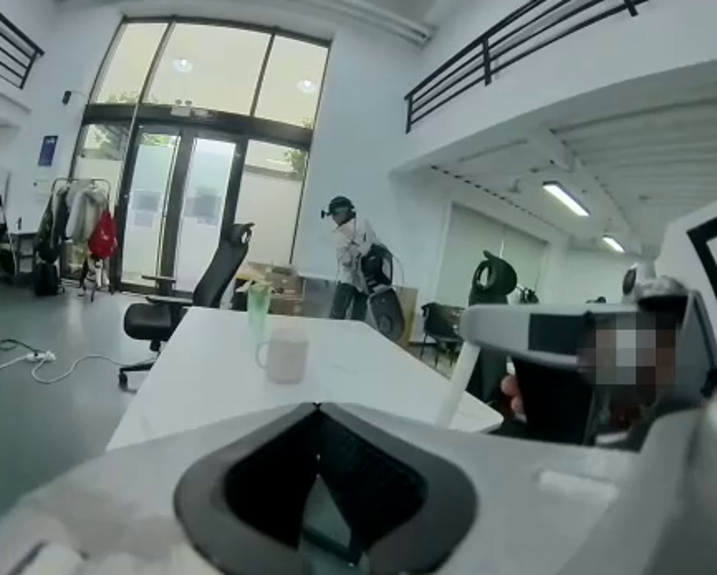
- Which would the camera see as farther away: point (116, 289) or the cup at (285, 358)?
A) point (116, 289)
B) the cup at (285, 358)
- A) point (116, 289)
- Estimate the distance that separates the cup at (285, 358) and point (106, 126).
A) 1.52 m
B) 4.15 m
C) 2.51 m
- B) 4.15 m
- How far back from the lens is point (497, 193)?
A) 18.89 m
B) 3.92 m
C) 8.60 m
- B) 3.92 m
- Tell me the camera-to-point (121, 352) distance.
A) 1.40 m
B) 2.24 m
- A) 1.40 m
